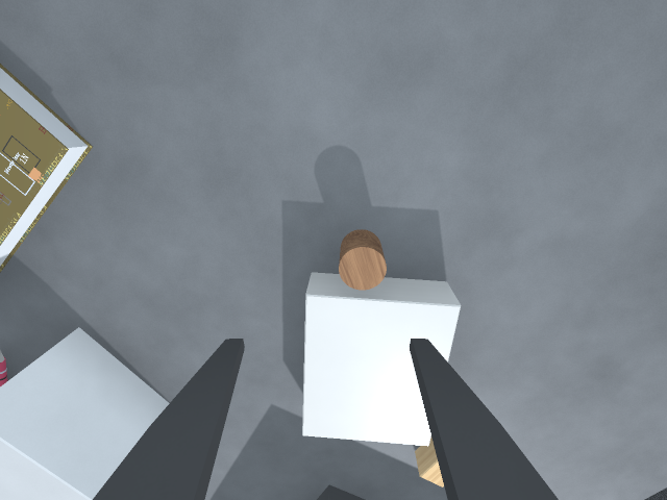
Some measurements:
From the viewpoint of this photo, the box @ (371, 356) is 212 millimetres away.
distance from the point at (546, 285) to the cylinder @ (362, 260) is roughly 135 millimetres
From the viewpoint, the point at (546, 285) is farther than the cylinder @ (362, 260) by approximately 35 millimetres.
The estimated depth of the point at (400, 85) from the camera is 183 millimetres.
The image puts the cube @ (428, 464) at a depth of 264 millimetres.
